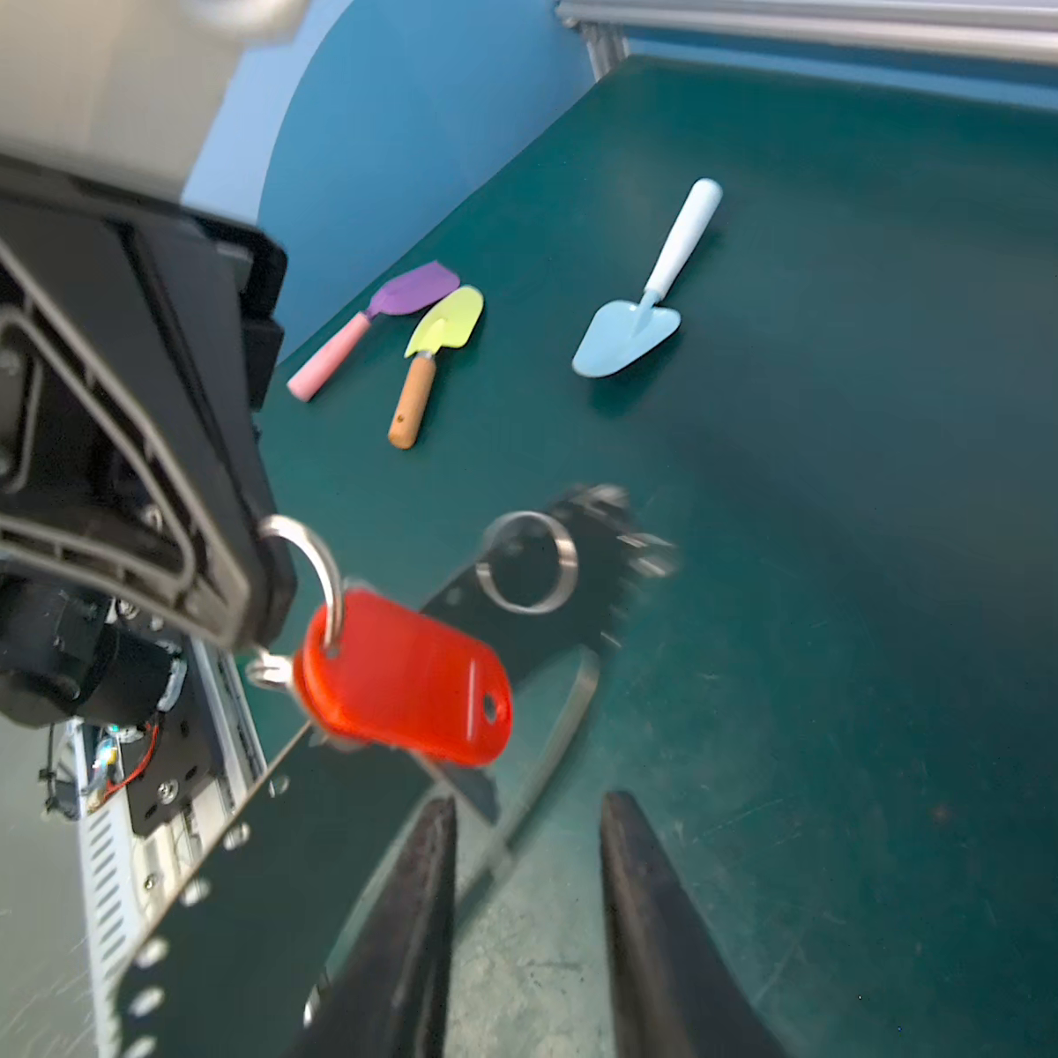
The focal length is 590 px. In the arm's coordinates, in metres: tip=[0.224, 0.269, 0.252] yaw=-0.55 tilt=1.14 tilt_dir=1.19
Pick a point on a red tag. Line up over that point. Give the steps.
Red tag: pixel (413, 685)
Spot straight below the gripper: (701, 907)
Error right in the picture ≈ -0.018 m
Error up in the picture ≈ 0.021 m
Picture right, in the arm's axes = (cos(yaw), sin(yaw)) = (cos(-0.55), sin(-0.55)) = (0.853, -0.523)
Picture up, in the arm's axes = (-sin(yaw), cos(yaw)) = (0.523, 0.853)
Move = error right * picture right + error up * picture up = -0.018 * (0.853, -0.523) + 0.021 * (0.523, 0.853) = (-0.004, 0.027) m
Goal = tip + move = (0.224, 0.269) + (-0.004, 0.027) = (0.220, 0.296) m
Length of the move = sqrt((-0.004)^2 + 0.027^2) = 0.027 m
Already lined up (within 0.02 m)? 0.027 >= 0.02, so no
